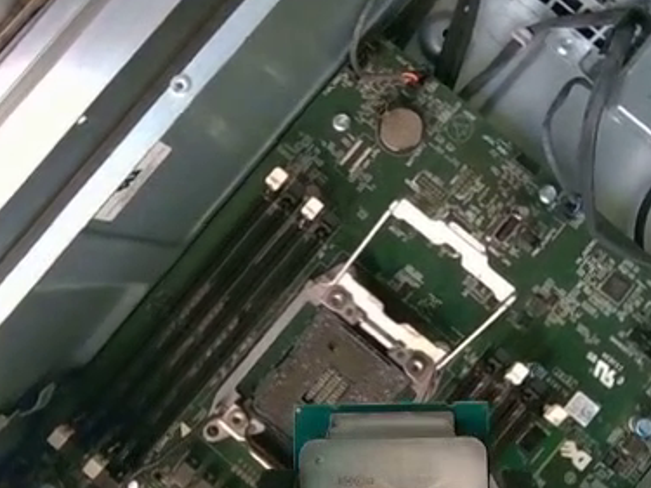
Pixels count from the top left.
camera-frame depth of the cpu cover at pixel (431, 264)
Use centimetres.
31.5 cm
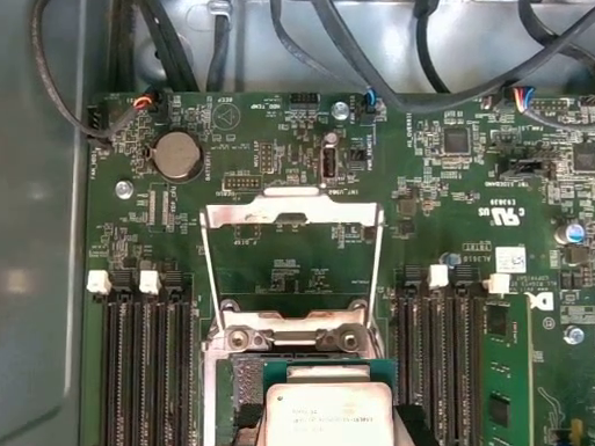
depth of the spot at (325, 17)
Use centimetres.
15.3 cm
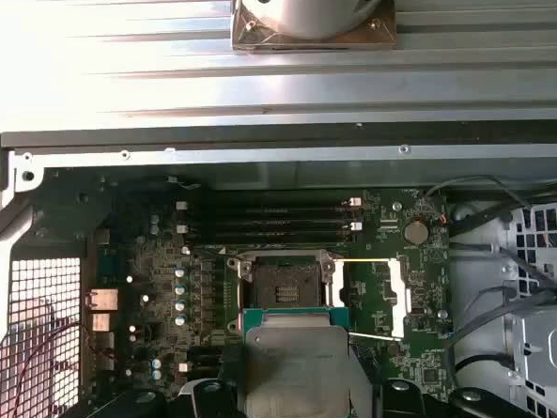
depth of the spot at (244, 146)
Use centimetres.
18.4 cm
